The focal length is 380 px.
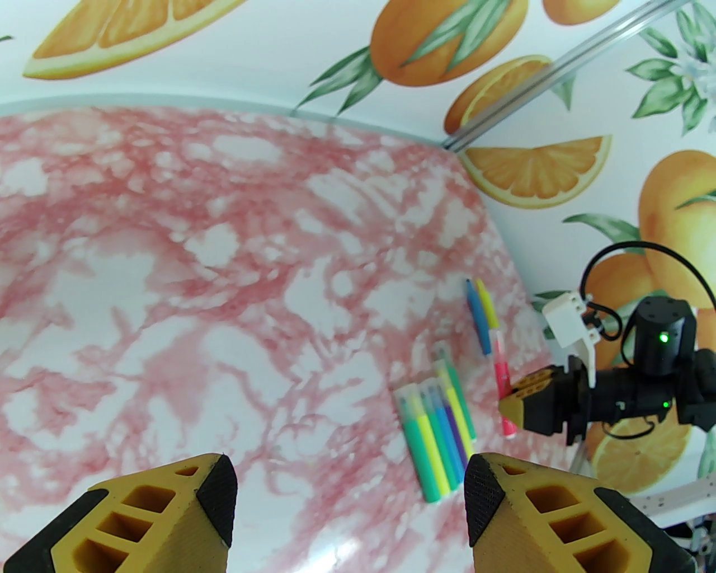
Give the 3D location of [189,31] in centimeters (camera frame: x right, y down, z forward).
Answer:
(-15.8, -25.7, 28.3)

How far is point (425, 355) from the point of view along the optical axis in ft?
1.390

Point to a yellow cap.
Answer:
[488,302]

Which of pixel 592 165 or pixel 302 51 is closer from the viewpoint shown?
pixel 302 51

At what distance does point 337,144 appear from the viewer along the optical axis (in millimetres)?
485

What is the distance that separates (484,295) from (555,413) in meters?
0.254

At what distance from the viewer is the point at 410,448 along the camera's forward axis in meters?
0.351

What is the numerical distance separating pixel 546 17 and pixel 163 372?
27.80 inches

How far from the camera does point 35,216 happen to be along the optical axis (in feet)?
0.674

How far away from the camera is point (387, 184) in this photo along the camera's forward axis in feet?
1.696

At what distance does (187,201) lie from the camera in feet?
0.999

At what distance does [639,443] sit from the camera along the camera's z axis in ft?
1.903

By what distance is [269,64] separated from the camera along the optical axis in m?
0.384

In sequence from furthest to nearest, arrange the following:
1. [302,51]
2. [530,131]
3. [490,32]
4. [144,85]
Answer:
[530,131]
[490,32]
[302,51]
[144,85]

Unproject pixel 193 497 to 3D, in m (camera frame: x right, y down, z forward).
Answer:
(-0.033, 0.045, 0.067)

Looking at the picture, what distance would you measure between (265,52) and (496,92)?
0.486 m

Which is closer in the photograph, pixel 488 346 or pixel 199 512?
pixel 199 512

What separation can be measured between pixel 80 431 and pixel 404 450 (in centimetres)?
29.0
